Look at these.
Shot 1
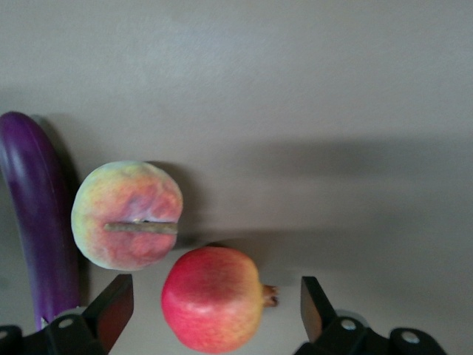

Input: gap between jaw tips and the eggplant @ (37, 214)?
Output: 16.4 cm, roughly.
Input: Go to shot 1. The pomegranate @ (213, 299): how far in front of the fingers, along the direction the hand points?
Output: It's 2.2 cm.
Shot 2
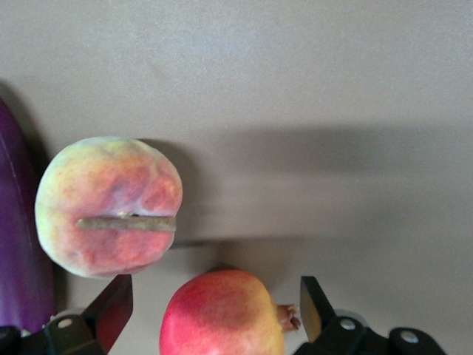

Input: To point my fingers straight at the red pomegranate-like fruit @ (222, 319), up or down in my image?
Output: Direction: down.
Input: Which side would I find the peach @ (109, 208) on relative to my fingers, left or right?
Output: My answer: left.
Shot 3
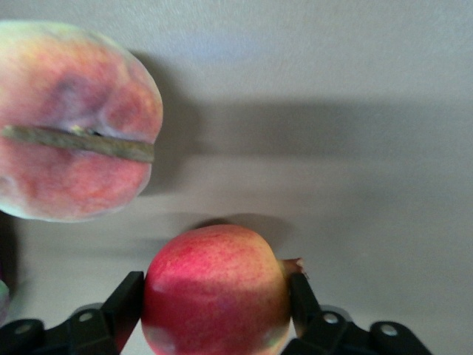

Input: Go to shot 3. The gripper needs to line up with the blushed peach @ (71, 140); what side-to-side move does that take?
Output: It's 4.7 cm left.
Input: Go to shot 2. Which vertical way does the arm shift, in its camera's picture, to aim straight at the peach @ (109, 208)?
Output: Up, as the camera sees it.
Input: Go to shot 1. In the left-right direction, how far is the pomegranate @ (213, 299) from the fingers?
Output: 0.6 cm left.
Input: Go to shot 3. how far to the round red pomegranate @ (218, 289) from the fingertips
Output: Close to 4.0 cm.
